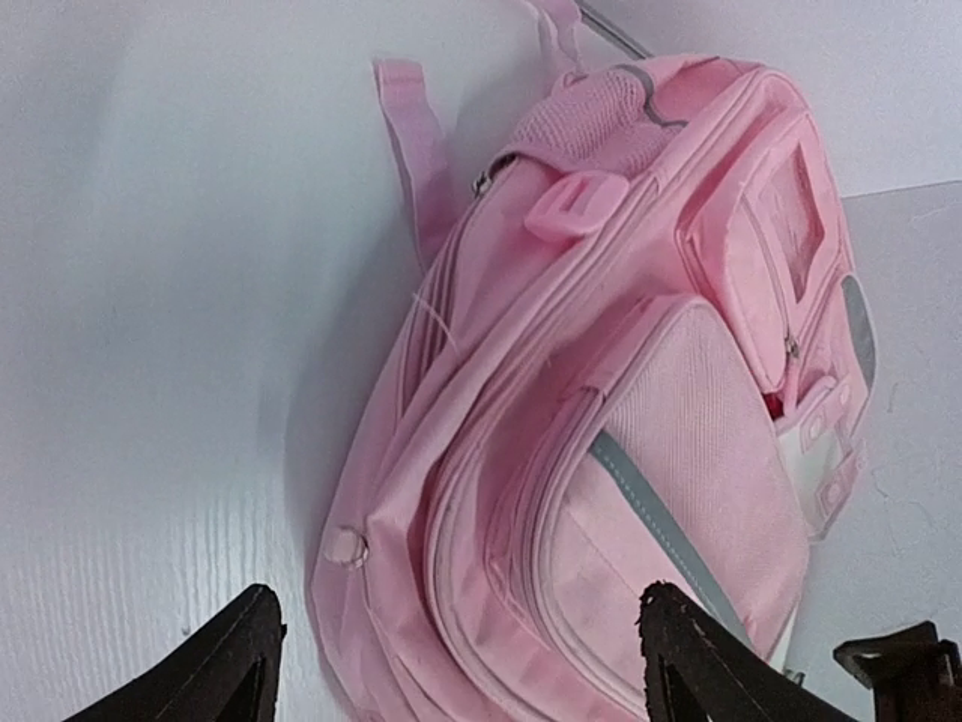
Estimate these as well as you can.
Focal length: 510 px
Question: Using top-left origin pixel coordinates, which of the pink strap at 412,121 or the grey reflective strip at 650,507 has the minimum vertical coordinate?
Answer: the pink strap

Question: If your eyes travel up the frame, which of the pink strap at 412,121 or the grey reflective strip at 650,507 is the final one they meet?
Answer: the pink strap

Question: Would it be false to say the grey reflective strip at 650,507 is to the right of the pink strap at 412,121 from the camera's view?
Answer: no

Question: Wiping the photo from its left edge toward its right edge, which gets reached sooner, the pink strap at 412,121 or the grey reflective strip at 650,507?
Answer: the pink strap

